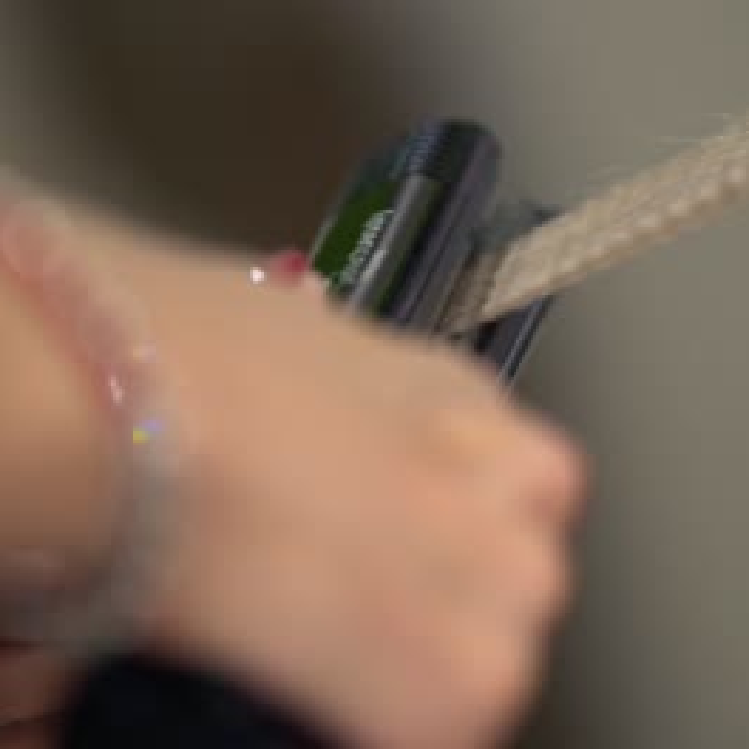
[request] What's the real length of the beaded bracelet, longest dimension in metres? Return JSON.
[reply] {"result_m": 0.060}
[request] Find the distance between the beaded bracelet and the camera. Answer in metres. Return JSON.
[reply] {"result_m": 0.266}
